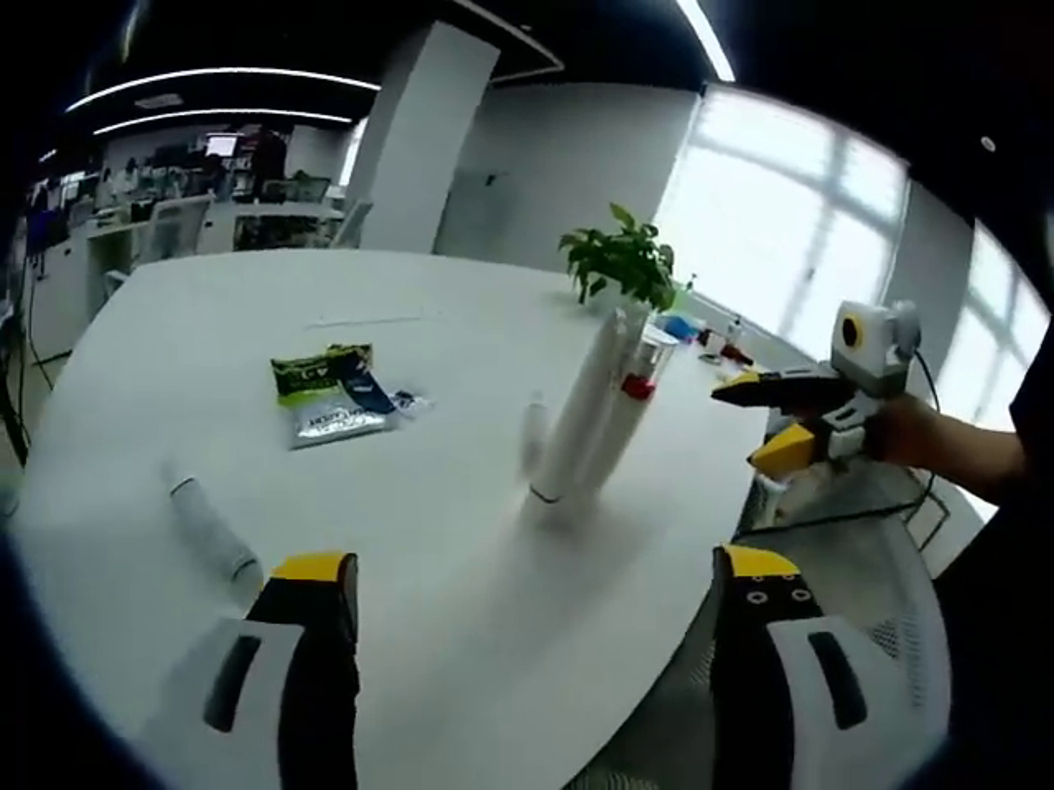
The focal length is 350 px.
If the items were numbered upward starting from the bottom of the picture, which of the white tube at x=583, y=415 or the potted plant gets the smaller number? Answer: the white tube
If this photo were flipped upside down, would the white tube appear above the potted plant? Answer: yes
